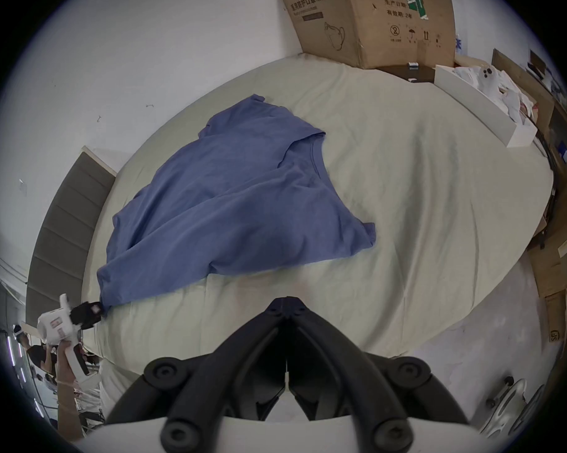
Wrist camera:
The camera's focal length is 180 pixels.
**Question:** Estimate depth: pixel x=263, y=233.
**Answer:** roughly 20.9 centimeters

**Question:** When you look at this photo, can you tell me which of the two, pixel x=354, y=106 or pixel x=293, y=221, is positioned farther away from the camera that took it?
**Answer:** pixel x=354, y=106

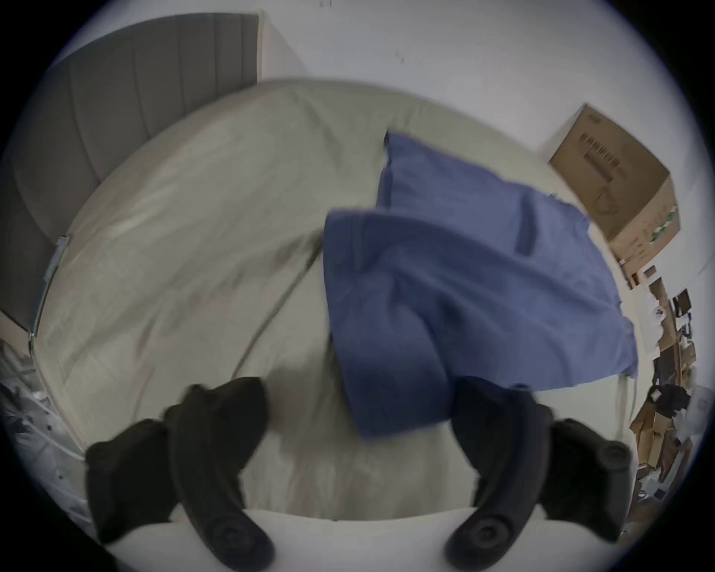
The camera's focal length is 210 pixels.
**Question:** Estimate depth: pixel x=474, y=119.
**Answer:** roughly 58.0 centimeters

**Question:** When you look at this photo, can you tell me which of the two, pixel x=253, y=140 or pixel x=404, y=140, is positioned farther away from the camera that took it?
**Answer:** pixel x=404, y=140

